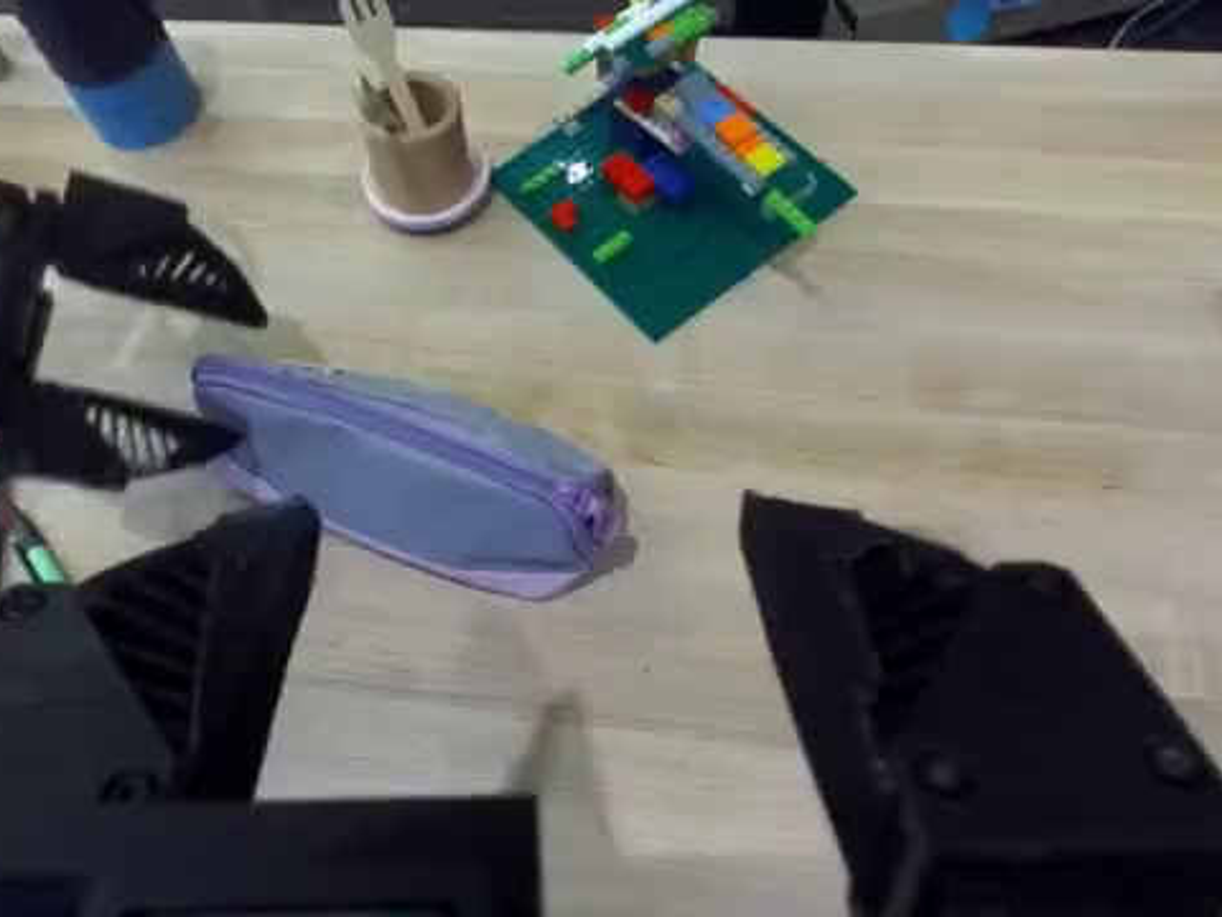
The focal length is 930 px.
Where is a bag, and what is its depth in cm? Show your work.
Location: (436, 482)
Edges: (197, 402), (615, 542)
Size in the image = √((615 - 197)² + (542 - 402)²) = 441 px
Real size ≈ 21.0 cm
Distance from the camera = focal length · real size / size in the image = 930 · 21.0 / 441 = 44.3 cm
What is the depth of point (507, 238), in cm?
56.7
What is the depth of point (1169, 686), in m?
0.427
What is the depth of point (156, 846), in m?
0.097
